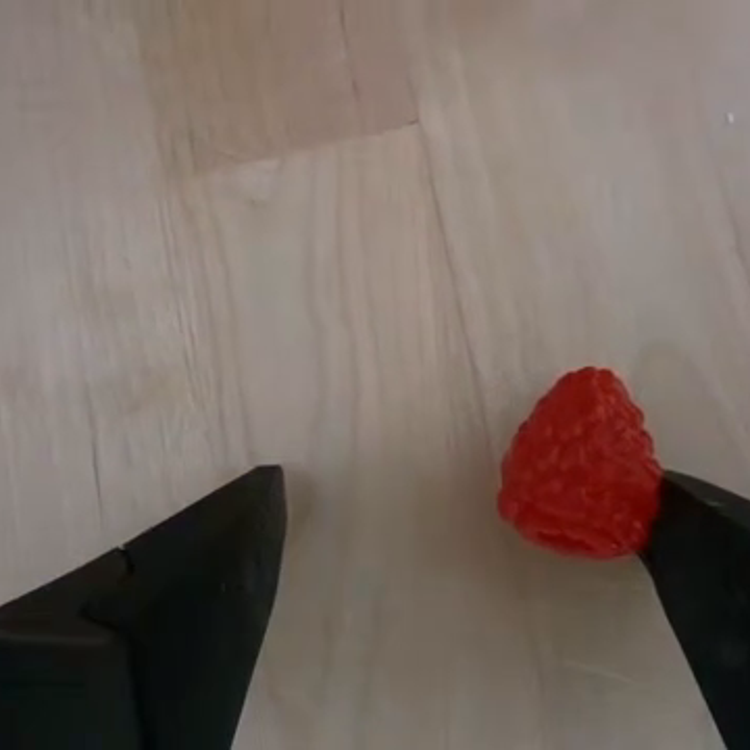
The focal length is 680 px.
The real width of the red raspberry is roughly 0.8 in.
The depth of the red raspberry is 3.6 in.
